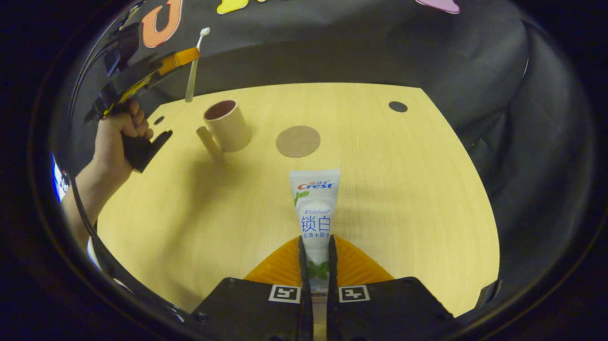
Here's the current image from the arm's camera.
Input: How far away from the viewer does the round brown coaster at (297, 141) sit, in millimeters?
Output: Around 378 mm.
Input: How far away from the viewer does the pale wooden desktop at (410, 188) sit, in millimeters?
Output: Around 291 mm.
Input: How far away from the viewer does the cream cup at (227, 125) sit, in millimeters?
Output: Around 313 mm.
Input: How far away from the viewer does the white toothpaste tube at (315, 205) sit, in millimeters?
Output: Around 147 mm.
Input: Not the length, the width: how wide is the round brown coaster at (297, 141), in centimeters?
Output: Around 9 cm.
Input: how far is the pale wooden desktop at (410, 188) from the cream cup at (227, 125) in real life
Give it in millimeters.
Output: Around 367 mm.
